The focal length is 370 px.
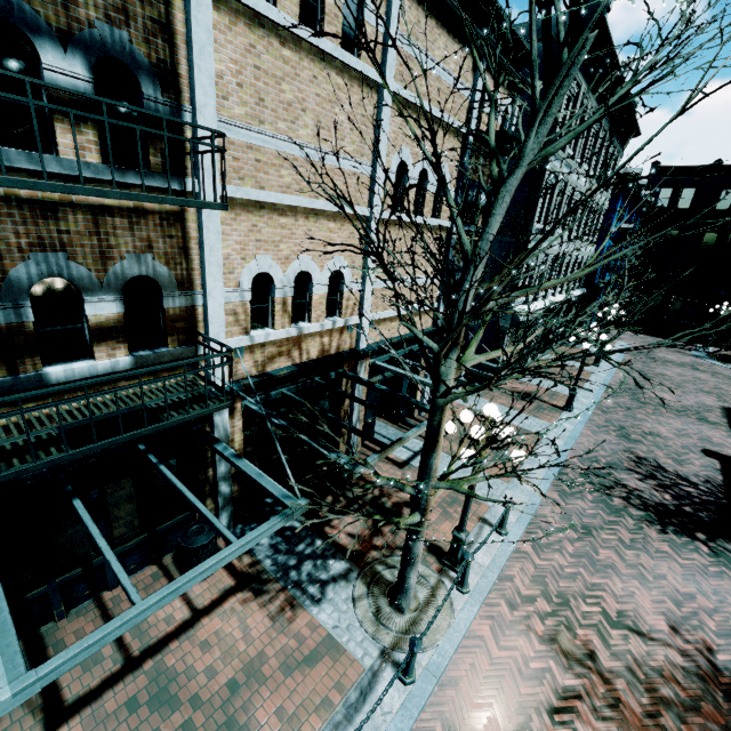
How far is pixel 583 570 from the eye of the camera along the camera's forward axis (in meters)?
7.92

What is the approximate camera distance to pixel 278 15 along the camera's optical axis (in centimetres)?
549

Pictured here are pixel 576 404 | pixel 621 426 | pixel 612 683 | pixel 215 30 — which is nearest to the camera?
pixel 215 30

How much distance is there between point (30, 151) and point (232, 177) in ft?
7.93

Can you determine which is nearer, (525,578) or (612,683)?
(612,683)

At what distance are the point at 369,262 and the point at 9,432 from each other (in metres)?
6.95

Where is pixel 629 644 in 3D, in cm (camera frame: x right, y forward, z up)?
(471, 652, -498)

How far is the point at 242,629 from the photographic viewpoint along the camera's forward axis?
602cm

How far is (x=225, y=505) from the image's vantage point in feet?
24.5

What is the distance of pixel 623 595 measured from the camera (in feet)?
24.4

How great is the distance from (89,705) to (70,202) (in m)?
6.57

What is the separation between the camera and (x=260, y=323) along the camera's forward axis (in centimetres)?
721

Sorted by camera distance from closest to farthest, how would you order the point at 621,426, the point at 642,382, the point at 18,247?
1. the point at 18,247
2. the point at 621,426
3. the point at 642,382

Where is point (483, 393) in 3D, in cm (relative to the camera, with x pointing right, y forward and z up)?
(523, 1617, -124)

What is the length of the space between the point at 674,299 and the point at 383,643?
48.9 m

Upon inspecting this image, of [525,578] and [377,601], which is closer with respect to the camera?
[377,601]

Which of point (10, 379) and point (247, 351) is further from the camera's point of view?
point (247, 351)

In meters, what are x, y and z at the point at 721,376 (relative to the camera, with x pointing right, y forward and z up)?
(21.95, 22.55, -0.67)

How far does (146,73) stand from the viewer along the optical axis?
14.9 feet

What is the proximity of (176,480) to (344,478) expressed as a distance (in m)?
5.49

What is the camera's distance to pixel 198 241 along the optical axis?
5.65m

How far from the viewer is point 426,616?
6.49 meters

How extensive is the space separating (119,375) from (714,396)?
25.7 metres
